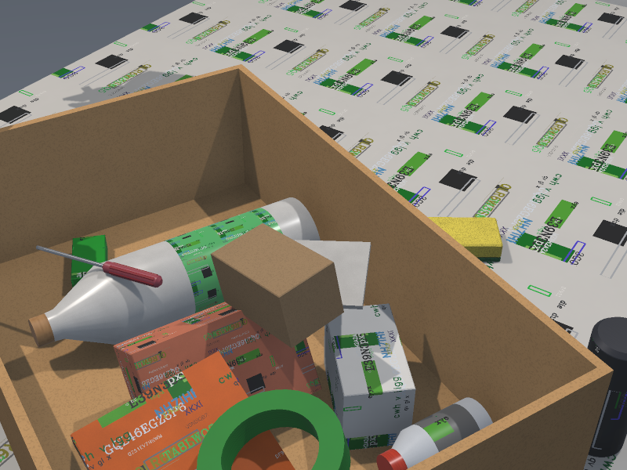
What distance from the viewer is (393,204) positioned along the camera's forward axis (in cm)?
84.3

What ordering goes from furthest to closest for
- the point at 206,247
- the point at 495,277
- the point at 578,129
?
the point at 578,129 → the point at 206,247 → the point at 495,277

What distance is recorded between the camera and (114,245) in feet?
3.43

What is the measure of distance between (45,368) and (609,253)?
0.66 meters

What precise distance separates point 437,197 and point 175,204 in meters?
0.34

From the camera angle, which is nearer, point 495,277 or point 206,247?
point 495,277

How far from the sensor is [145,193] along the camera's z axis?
3.533ft

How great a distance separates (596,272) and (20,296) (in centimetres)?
65.9

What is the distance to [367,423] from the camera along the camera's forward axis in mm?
784

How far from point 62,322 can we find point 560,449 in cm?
48.4

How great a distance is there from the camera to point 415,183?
1159mm

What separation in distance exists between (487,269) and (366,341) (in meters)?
0.14

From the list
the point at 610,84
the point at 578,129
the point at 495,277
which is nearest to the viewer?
the point at 495,277

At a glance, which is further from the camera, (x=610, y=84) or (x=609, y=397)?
(x=610, y=84)

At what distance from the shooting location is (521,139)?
1.25 m

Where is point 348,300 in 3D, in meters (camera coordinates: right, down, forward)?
(0.031, 0.059, 0.780)

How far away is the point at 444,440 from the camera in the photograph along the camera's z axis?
29.76 inches

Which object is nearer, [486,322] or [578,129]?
[486,322]

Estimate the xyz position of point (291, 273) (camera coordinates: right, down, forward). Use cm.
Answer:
(-1.9, 3.2, 72.6)

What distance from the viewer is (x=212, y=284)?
0.90 meters

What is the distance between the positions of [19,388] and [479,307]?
0.46 metres

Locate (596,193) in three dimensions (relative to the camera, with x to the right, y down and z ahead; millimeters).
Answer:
(371, -54, 1142)

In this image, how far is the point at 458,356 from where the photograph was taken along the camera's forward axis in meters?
0.83
